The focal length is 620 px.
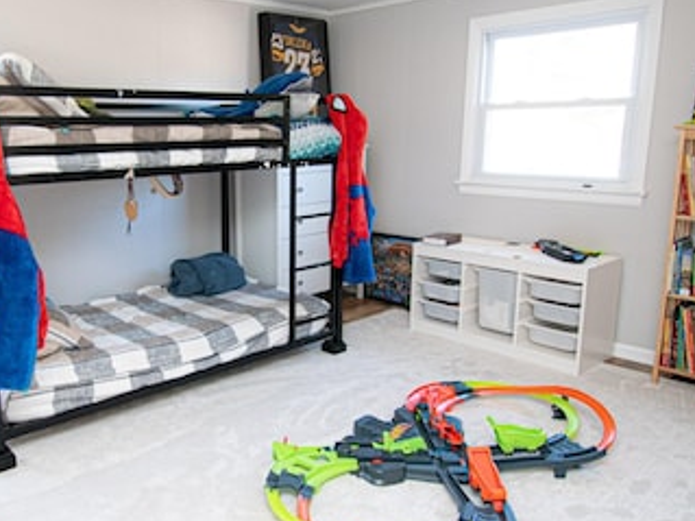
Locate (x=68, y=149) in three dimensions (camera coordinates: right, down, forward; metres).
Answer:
(-1.21, -0.49, 2.48)

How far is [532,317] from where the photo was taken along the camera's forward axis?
4.22 metres

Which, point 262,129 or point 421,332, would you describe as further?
point 421,332

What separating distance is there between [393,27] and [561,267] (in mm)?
2289

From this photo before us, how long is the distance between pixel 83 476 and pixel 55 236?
177cm

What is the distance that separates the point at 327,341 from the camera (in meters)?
4.05

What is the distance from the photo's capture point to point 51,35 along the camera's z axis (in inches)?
137

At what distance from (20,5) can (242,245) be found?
220 centimetres

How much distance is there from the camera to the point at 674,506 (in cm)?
269

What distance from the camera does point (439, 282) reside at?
4.59 meters

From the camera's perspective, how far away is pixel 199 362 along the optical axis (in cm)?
326

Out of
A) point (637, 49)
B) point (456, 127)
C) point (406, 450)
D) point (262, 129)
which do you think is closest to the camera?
point (406, 450)

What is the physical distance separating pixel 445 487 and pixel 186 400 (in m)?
1.38

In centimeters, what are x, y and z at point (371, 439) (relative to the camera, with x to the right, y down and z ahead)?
(8, 79, 283)

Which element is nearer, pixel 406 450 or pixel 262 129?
pixel 406 450

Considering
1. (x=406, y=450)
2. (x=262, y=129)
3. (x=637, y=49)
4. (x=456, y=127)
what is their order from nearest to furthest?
(x=406, y=450)
(x=262, y=129)
(x=637, y=49)
(x=456, y=127)

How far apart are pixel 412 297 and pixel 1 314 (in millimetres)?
2943

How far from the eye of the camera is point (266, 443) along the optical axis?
2854mm

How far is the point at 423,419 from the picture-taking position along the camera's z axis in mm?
2979

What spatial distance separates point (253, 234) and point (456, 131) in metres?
1.67

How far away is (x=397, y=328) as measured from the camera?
15.2 ft

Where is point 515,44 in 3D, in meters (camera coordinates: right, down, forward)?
(1.09, -1.49, 4.52)

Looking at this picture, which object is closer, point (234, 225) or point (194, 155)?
point (194, 155)
